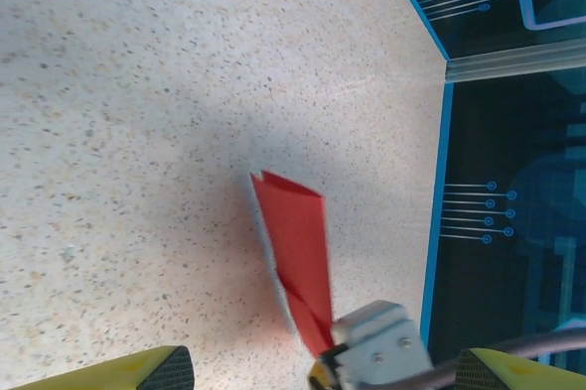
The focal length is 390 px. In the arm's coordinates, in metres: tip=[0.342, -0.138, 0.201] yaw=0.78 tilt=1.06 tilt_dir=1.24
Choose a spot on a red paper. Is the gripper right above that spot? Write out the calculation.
Red paper: pixel (292, 208)
Where the gripper would land: (9, 274)
Offset right in the image ≈ 0.141 m
Offset up in the image ≈ 0.031 m
Image right, in the arm's axes = (cos(yaw), sin(yaw)) = (cos(0.78), sin(0.78)) = (0.711, 0.703)
Image up, in the arm's axes = (-sin(yaw), cos(yaw)) = (-0.703, 0.711)
Move = offset right × image right + offset up × image up = 0.141 × (0.711, 0.703) + 0.031 × (-0.703, 0.711) = (0.078, 0.121) m
Goal = tip + move = (0.342, -0.138) + (0.078, 0.121) = (0.420, -0.017) m
Length of the move = √(0.078² + 0.121²) = 0.144 m
Lined up (within 0.02 m)? 0.144 ≥ 0.02, so no
